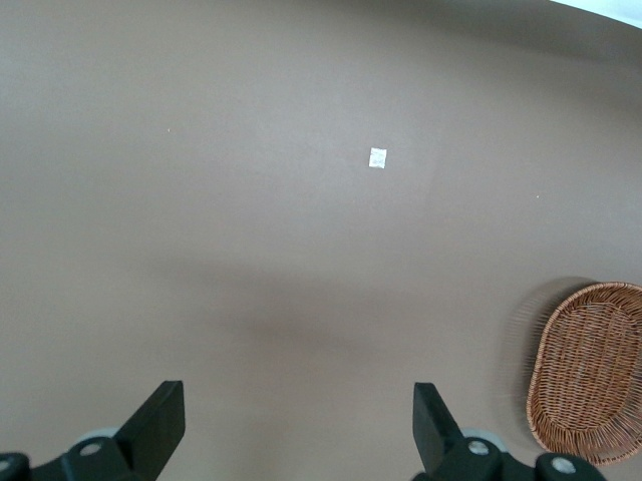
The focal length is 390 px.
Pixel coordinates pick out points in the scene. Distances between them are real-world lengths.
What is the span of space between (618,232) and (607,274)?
68mm

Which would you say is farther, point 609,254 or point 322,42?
point 609,254

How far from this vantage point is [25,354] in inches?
23.96

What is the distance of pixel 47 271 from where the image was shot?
1.944 feet

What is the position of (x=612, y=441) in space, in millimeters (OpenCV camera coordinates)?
(472, 321, 635)

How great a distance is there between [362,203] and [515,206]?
0.239 metres

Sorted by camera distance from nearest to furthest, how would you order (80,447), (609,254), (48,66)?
(80,447), (48,66), (609,254)

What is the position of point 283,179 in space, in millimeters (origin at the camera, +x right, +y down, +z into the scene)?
(-61, -99, 587)

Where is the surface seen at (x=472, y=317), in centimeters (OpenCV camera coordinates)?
(24.1, 11.5, 62.6)

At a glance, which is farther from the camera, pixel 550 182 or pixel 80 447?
pixel 550 182

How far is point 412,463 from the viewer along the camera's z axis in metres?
0.673

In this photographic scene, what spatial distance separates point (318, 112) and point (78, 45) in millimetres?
353

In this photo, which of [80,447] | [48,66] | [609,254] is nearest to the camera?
[80,447]

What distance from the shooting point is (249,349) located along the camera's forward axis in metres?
0.619

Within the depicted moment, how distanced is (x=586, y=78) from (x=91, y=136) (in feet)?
2.444

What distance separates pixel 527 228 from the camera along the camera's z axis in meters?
0.610

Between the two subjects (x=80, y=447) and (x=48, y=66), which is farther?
(x=48, y=66)

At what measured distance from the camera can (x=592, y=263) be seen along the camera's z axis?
2.038 ft

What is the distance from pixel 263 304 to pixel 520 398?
1.493 feet

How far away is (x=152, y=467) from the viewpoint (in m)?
0.114

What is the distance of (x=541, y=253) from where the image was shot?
0.616m

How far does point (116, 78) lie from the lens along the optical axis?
0.559 meters

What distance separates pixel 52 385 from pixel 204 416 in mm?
243
